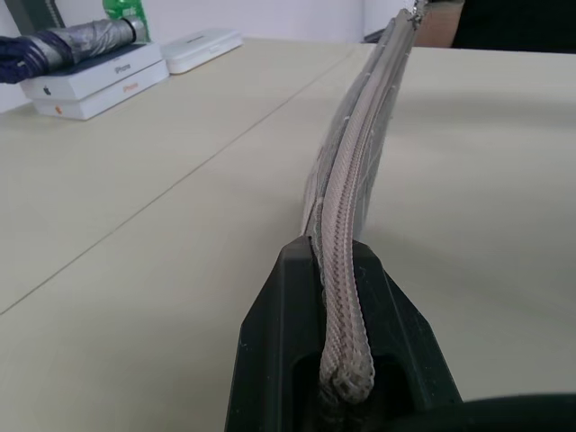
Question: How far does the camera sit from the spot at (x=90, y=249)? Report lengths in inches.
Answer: 9.8 in

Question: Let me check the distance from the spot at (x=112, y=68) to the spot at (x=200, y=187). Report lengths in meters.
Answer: 0.281 m

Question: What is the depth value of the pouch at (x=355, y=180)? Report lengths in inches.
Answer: 3.2 in

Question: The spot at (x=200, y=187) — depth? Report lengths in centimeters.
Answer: 29.9 cm

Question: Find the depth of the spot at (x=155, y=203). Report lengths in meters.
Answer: 0.288 m

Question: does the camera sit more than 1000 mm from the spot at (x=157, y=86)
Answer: no

